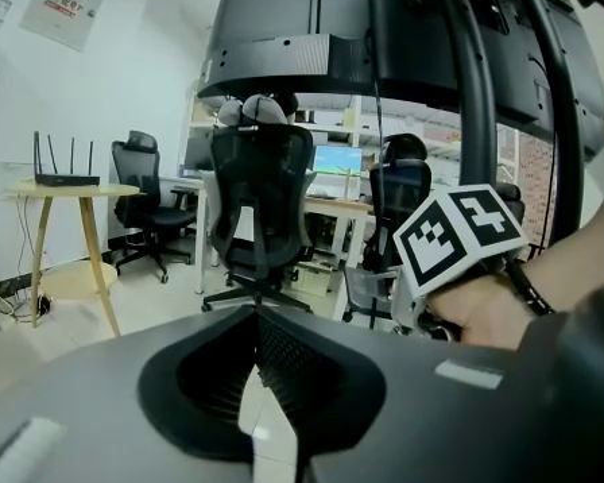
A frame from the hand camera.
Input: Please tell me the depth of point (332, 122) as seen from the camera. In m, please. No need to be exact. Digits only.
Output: 2.3
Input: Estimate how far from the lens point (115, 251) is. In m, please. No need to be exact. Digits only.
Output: 1.4
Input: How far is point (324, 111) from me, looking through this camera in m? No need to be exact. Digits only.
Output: 2.3
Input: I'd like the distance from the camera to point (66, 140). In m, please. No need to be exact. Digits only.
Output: 0.6
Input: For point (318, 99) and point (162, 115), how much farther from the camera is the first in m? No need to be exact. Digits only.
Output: 0.6
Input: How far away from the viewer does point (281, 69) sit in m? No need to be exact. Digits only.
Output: 0.3
